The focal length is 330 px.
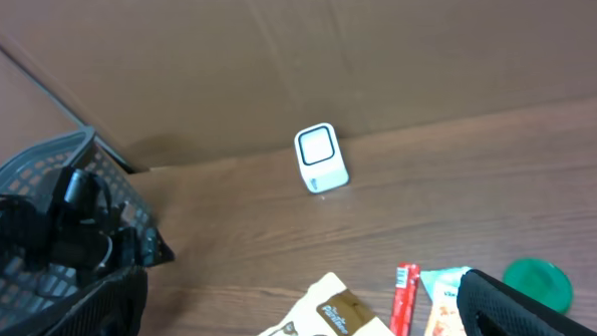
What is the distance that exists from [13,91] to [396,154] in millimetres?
1025

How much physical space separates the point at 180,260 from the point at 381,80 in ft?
1.92

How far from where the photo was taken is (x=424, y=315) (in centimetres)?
45.8

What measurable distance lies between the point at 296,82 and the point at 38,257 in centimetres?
53.2

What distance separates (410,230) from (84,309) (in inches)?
21.53

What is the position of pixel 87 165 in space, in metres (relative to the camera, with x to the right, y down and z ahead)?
(-0.434, -0.004, 0.674)

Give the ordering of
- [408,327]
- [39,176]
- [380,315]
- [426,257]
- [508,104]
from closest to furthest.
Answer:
[408,327] → [380,315] → [426,257] → [508,104] → [39,176]

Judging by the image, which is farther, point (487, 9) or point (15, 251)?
point (487, 9)

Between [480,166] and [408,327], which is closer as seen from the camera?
[408,327]

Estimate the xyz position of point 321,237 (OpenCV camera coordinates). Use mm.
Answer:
(44, 132, 622)

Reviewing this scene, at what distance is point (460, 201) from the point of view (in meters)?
0.56

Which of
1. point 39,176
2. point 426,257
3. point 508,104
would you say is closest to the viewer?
point 426,257

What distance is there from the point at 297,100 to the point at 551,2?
0.48m

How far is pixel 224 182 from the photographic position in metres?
0.87

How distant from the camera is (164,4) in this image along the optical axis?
0.64 metres

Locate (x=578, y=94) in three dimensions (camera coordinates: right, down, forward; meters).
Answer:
(0.525, -0.137, 0.593)

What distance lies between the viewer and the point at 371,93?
689 mm

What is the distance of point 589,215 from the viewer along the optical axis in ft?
1.50

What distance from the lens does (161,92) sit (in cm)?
82.8

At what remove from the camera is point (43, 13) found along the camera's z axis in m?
0.72

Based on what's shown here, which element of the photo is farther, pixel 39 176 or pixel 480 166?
pixel 39 176

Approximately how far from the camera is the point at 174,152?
101.1 centimetres

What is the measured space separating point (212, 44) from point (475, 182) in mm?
582
